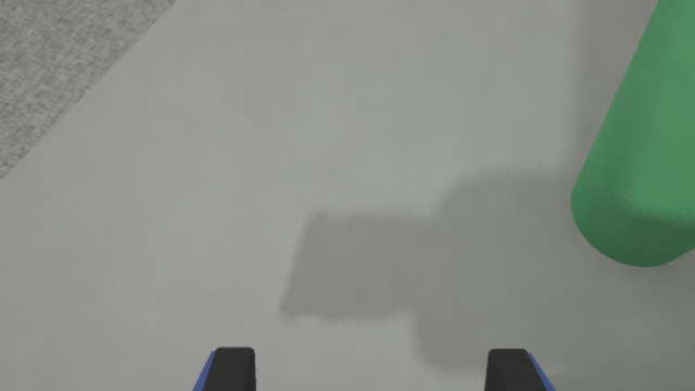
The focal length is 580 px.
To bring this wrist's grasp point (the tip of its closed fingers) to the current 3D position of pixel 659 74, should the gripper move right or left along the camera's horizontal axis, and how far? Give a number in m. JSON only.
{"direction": "right", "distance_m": 0.072}

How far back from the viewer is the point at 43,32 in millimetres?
1501

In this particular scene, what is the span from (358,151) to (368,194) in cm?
2.1

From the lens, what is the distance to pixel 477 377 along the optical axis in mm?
196

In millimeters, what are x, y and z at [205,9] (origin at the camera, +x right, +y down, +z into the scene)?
(-69, -90, 280)

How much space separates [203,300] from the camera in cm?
21.1

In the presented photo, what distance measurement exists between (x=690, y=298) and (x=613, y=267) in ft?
0.090

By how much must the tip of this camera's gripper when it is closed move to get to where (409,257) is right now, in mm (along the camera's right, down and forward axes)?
(17, -27, 61)

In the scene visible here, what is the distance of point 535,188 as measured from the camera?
23.0 centimetres

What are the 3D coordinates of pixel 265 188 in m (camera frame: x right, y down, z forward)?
(-0.033, -0.003, 0.232)

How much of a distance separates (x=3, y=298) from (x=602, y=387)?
0.702 ft

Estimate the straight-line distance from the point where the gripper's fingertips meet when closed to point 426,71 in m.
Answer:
0.151

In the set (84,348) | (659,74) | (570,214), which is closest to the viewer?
(659,74)

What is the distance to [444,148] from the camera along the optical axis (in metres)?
0.240

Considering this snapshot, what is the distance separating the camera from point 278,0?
0.282 metres

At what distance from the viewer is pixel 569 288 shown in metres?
0.210

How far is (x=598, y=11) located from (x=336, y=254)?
0.572ft

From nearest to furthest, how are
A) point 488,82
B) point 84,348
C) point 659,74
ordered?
point 659,74 → point 84,348 → point 488,82

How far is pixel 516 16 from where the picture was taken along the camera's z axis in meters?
0.274

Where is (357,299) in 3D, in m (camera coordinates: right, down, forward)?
(0.004, 0.038, 0.210)

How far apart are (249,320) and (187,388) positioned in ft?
0.098

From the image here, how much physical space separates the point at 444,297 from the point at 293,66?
12.4 cm

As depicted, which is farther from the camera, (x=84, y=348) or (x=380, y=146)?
(x=380, y=146)

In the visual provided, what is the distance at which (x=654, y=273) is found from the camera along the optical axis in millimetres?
212

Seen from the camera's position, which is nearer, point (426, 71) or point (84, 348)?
point (84, 348)
